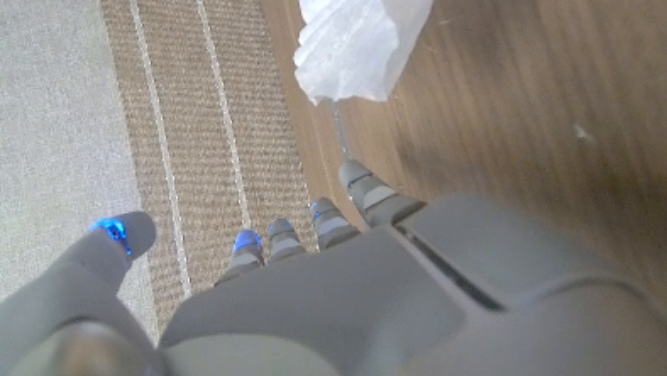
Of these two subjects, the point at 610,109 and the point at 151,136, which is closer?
the point at 610,109

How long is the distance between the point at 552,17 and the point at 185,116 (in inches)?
21.51

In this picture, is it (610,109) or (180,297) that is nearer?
(610,109)

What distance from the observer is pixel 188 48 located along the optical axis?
573 millimetres

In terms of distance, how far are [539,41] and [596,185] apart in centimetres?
3.8

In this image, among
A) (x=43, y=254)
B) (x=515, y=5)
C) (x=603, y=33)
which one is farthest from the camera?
(x=43, y=254)

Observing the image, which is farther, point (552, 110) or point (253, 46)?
point (253, 46)

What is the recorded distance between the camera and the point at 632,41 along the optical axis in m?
0.094

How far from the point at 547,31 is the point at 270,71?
527 mm

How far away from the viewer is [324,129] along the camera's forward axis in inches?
15.22

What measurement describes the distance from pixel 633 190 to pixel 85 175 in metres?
0.624

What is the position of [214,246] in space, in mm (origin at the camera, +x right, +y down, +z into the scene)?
(-186, 82, 565)

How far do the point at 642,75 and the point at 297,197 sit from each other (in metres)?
0.516

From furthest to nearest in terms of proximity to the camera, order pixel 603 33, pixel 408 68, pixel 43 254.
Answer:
pixel 43 254 → pixel 408 68 → pixel 603 33

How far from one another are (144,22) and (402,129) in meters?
0.534

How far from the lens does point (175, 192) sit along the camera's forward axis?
0.558 metres

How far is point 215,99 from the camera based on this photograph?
22.75 inches

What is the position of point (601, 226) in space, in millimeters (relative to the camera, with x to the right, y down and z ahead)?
(68, 9, 114)

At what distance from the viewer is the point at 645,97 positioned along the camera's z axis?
95mm

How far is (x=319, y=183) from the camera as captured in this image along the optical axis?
489 mm

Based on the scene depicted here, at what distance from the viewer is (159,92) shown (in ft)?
1.840

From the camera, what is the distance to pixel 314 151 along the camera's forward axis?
1.543 ft

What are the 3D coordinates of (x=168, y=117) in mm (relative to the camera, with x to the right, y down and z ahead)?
(-264, -103, 561)
